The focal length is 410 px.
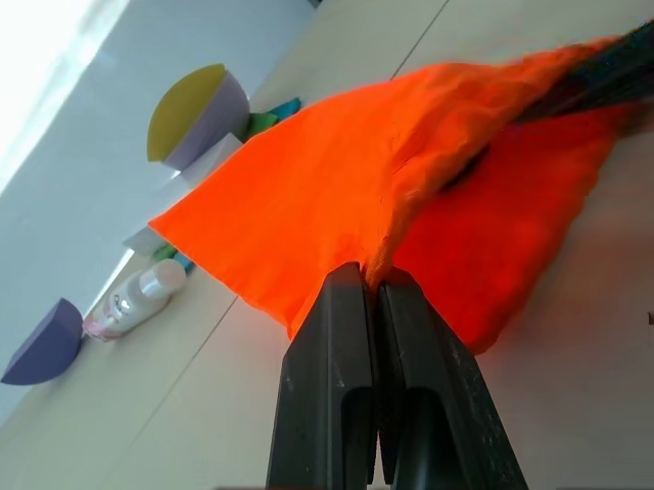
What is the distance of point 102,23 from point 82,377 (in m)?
0.590

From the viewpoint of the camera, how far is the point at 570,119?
124 millimetres

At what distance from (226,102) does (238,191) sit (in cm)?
23.6

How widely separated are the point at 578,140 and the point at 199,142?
35.9cm

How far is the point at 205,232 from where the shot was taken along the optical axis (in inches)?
8.19

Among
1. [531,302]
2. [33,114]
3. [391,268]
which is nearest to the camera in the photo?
[391,268]

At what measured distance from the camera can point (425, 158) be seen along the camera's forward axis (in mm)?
95

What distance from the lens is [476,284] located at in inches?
4.62

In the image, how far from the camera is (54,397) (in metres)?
0.465

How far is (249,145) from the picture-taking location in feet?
0.764

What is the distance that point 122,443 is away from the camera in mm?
254

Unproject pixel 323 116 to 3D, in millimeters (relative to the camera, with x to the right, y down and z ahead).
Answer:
(0, -71, 216)

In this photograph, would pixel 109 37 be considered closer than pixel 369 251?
No

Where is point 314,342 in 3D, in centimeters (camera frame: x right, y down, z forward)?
(-0.2, 1.6, 6.7)

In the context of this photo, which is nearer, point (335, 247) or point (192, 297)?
point (335, 247)

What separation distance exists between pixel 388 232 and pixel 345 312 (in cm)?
2.2

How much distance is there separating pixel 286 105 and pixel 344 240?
31.2 cm

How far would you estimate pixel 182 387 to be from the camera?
23.6 centimetres

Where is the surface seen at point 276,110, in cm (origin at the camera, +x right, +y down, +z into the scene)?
(-4.9, -14.3, 41.4)

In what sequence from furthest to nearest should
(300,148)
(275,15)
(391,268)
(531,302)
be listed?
(275,15) → (300,148) → (531,302) → (391,268)

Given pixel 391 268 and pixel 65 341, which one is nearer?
pixel 391 268

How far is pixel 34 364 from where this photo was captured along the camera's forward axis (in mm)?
459
